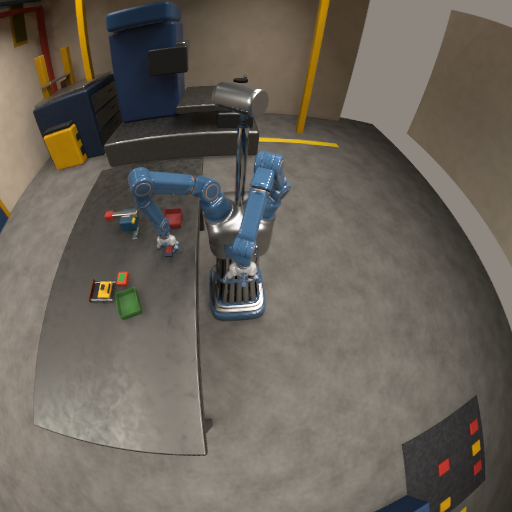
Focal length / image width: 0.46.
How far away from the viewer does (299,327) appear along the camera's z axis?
6.515 feet

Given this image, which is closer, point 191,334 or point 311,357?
point 191,334

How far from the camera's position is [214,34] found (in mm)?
3085

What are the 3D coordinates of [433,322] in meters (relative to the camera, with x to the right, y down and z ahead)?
(2.044, 0.766, 2.064)

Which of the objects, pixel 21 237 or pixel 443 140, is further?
pixel 443 140

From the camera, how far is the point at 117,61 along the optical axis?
2.271 metres

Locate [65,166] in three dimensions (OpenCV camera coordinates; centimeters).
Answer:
(-359.5, -168.9, 313.1)

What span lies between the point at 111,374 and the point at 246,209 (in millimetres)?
987

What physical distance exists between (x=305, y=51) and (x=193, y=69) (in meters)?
2.415

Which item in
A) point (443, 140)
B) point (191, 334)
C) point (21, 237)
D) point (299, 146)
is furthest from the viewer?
point (443, 140)

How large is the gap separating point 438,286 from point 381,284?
38.56 inches

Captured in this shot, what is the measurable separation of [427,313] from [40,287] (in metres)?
4.515

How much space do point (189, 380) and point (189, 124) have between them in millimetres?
3590

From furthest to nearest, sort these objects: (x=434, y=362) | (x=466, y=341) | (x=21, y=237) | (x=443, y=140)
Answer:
1. (x=443, y=140)
2. (x=21, y=237)
3. (x=466, y=341)
4. (x=434, y=362)

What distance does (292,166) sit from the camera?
3.436 m

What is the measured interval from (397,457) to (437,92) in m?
7.826

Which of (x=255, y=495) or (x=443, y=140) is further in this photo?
(x=443, y=140)

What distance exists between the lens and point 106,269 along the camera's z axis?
119.1 cm

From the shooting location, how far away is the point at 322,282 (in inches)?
89.54

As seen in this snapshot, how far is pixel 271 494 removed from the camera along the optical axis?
111.6 cm

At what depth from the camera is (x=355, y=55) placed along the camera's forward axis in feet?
11.632

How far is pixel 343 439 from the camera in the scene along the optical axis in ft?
4.611

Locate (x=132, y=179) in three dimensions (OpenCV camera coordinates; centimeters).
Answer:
(-47.6, -29.5, 77.9)
